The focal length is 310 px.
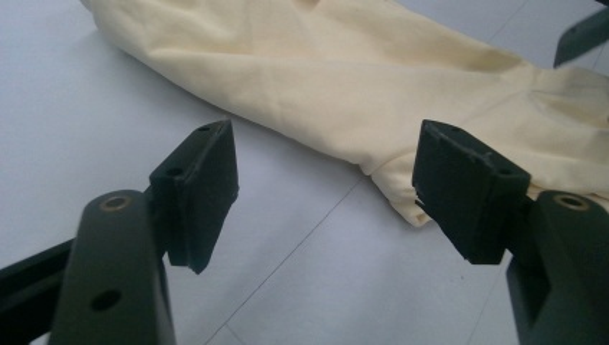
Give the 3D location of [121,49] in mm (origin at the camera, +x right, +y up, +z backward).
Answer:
(-127, 85, -216)

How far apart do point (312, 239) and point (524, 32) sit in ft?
1.081

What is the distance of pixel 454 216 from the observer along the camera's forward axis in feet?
0.308

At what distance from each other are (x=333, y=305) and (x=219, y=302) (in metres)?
0.054

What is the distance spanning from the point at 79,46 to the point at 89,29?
0.062 ft

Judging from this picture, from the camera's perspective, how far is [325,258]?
161 millimetres

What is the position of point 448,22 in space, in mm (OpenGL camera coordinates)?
(144, 147, -304)

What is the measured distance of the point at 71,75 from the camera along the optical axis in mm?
196

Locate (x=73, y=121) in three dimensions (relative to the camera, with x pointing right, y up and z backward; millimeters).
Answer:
(-133, 29, -179)

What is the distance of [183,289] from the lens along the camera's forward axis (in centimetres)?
14.1

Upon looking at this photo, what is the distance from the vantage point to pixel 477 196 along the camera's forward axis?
0.277 ft

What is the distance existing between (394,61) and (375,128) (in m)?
0.084

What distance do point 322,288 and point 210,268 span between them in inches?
2.17

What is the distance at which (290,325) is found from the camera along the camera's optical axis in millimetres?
141

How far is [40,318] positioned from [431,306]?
0.156m

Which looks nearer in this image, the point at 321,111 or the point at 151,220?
the point at 151,220

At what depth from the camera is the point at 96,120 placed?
18.2cm

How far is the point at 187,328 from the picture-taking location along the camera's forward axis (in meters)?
0.133

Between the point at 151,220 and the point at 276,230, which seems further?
the point at 276,230

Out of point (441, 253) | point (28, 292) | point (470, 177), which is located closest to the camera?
point (28, 292)

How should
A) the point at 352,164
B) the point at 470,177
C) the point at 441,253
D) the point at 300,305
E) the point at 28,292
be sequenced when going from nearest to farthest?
the point at 28,292, the point at 470,177, the point at 300,305, the point at 441,253, the point at 352,164

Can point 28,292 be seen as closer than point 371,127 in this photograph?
Yes

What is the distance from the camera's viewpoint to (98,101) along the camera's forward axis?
0.621ft
